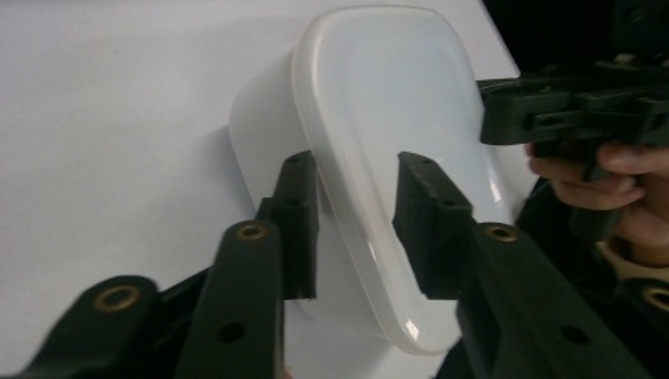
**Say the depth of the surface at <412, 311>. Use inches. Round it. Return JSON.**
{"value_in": 4}

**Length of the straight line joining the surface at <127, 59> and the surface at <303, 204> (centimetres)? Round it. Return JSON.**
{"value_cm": 12}

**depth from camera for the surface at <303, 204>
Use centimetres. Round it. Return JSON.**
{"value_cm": 7}

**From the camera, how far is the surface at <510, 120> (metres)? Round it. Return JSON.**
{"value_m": 0.16}

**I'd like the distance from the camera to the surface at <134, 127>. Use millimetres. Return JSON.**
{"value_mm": 134}

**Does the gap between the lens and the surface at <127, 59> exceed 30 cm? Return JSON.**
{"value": false}

